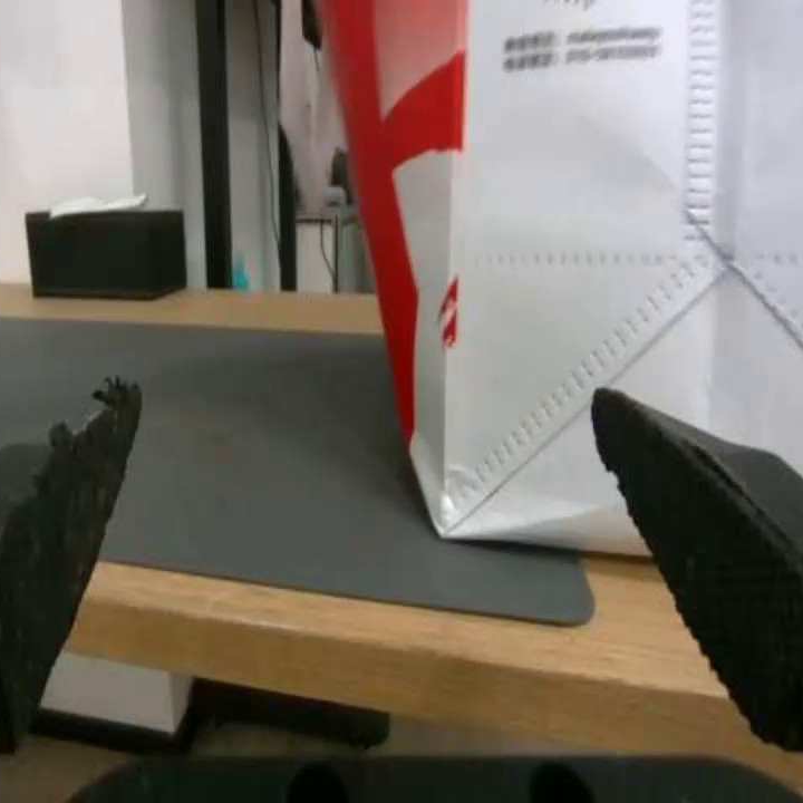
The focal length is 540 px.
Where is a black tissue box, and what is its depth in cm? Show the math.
Location: (94, 254)
Edges: (29, 256), (184, 253)
Size in pixels = √((184 − 29)² + (256 − 253)²) = 155 px
True size ≈ 22.6 cm
Distance from the camera = focal length × true size / size in pixels = 540 × 22.6 / 155 = 78.7 cm
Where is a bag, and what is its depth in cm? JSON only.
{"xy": [607, 187], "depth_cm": 22.2}
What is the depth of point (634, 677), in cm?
21.4
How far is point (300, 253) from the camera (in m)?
1.873
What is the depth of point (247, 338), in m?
0.593
